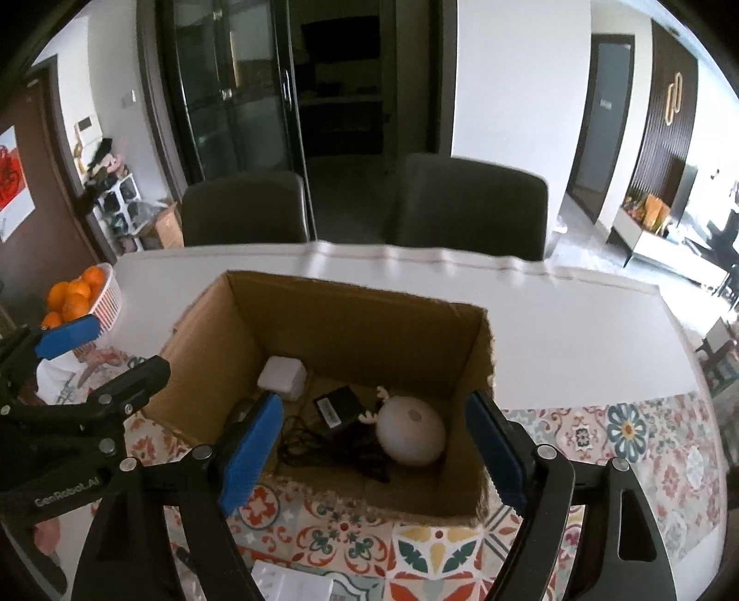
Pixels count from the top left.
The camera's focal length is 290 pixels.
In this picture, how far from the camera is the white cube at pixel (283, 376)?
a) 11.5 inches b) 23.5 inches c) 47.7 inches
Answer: a
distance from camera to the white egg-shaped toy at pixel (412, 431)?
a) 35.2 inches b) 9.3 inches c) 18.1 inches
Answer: b
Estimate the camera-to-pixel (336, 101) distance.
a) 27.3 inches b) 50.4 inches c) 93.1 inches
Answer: c
